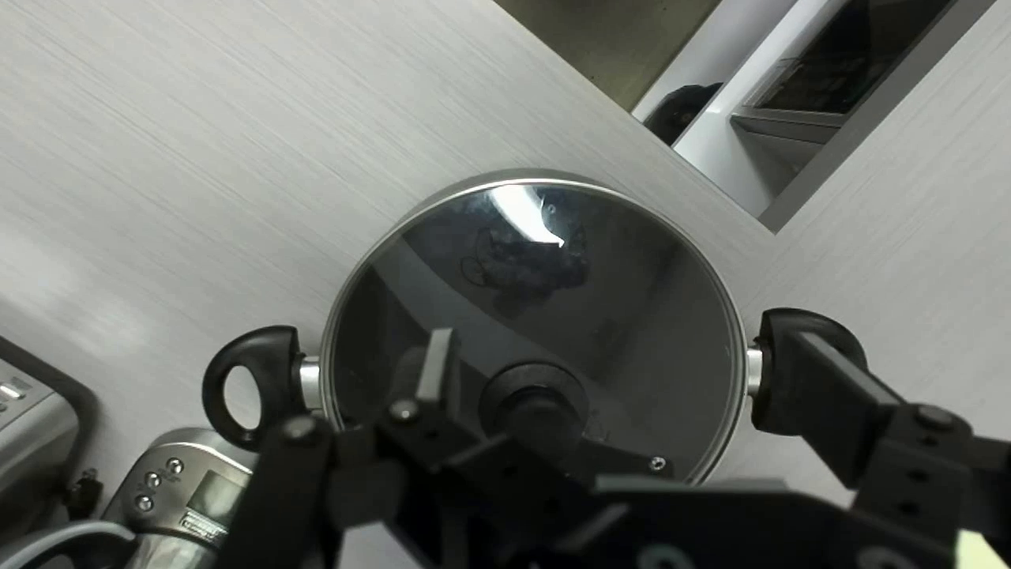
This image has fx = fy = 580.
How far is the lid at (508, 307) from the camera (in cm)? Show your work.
Real size ~ 22.7 cm
Edges: (352, 274), (743, 359)
Apparent size = sqrt((743 - 352)**2 + (359 - 274)**2) = 400 px
Depth = focal length * real size / apparent size = 580 * 22.7 / 400 = 32.9 cm
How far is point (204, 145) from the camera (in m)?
0.403
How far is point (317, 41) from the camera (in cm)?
38.0
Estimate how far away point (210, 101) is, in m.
0.393
